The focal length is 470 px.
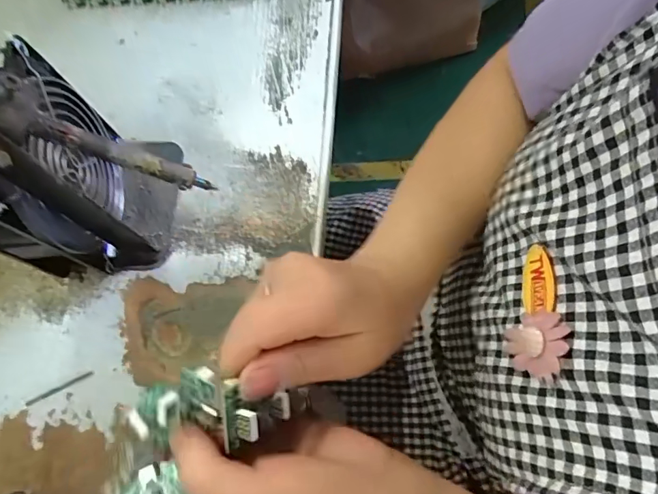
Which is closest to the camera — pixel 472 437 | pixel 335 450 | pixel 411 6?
pixel 335 450

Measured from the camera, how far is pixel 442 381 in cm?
40.0

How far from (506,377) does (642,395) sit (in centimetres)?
7.1

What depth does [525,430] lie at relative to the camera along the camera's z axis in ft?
0.737

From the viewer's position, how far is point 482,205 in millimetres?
306

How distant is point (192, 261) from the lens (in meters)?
0.360

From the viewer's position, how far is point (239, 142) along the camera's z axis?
38.8 centimetres

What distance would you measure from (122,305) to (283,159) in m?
0.168

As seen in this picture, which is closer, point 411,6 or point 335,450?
point 335,450

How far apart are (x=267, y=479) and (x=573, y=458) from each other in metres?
0.136

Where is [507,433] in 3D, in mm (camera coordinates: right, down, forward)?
(94, 98, 235)

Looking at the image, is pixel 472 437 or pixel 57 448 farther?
pixel 472 437

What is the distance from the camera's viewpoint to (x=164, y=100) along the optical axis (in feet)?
1.371

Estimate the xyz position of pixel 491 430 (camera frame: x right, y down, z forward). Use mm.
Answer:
(91, 103, 251)

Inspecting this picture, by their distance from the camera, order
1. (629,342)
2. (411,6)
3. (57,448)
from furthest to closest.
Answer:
(411,6) > (57,448) > (629,342)

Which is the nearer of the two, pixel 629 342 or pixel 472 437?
pixel 629 342

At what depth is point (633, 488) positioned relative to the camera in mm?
174

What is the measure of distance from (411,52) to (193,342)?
39.12 inches

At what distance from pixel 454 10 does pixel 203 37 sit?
0.798 m

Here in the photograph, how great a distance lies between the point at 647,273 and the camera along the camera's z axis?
0.592ft

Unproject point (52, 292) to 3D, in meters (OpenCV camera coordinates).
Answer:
(-0.214, 0.036, 0.366)

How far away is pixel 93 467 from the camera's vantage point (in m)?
0.316

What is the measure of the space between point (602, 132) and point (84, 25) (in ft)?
1.509
